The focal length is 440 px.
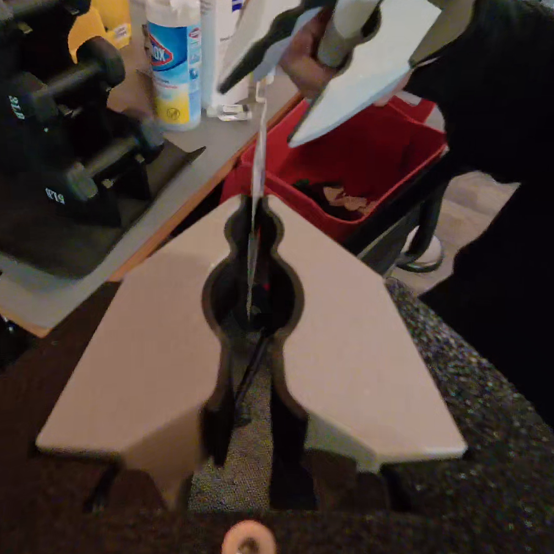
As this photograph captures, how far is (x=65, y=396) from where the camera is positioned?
0.072 metres

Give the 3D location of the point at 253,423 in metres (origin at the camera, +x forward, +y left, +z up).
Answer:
(1.269, 0.072, -0.398)

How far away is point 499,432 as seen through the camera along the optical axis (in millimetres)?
71

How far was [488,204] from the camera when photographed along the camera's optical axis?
2.063 m

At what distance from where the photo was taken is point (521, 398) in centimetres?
7.8

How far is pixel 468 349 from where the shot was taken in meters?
0.084

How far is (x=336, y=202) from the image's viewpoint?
3.662 feet

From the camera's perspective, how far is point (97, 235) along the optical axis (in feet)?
1.989

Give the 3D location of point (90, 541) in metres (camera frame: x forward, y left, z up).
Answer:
(0.052, 0.022, -0.030)

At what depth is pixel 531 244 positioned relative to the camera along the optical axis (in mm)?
306

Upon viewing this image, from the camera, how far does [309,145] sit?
114.7 cm
